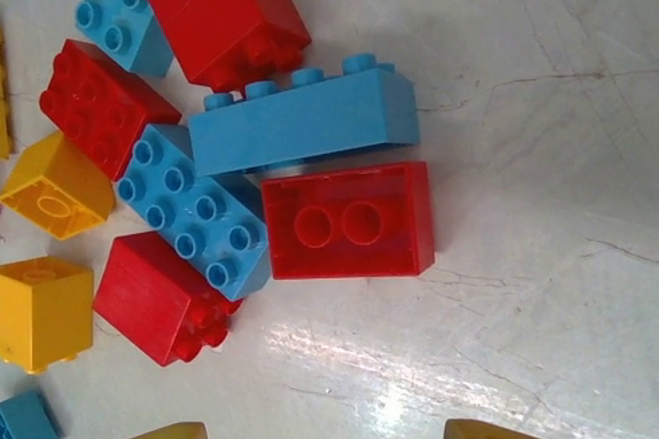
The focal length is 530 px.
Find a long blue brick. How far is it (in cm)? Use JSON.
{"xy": [362, 110], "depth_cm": 13.7}
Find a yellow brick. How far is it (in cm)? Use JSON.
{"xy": [36, 297], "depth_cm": 21.5}
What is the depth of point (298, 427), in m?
0.20
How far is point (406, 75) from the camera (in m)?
0.16
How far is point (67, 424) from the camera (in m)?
0.27
